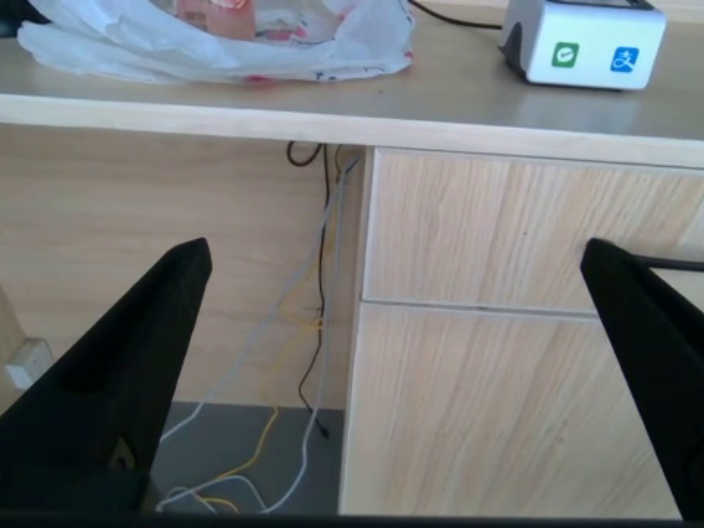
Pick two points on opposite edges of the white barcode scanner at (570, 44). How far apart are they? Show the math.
Actual span ~ 12.4 cm
Opposite edges: (502, 44), (660, 44)
Span in the image = 660 - 502 = 158 px
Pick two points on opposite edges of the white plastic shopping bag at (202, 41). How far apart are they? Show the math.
Actual span ~ 30.0 cm
Opposite edges: (19, 41), (409, 41)
Span in the image = 409 - 19 = 390 px
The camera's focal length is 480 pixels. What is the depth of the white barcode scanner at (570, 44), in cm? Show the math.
Distance from the camera = focal length * actual span / span in the image = 480 * 12.4 / 158 = 37.7 cm
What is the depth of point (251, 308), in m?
1.091
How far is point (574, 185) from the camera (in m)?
0.327
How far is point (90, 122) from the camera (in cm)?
31.8
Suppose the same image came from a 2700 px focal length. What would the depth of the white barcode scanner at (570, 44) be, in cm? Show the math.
Distance from the camera = focal length * actual span / span in the image = 2700 * 12.4 / 158 = 211.9 cm
